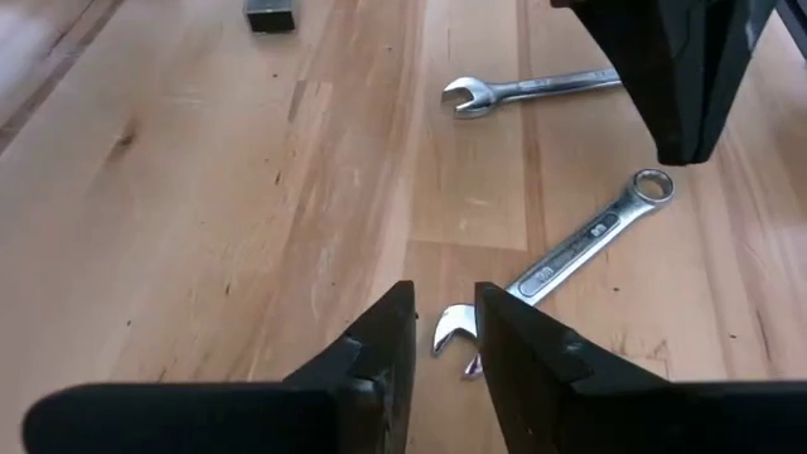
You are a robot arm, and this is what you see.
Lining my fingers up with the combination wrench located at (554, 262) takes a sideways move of 4.2 cm right.
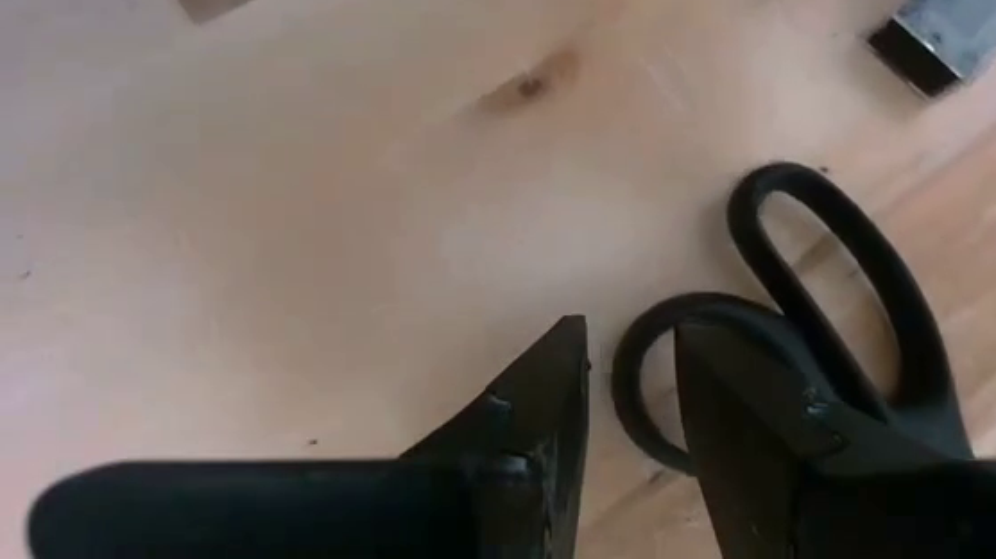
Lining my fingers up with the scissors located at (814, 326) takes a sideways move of 4.1 cm right.
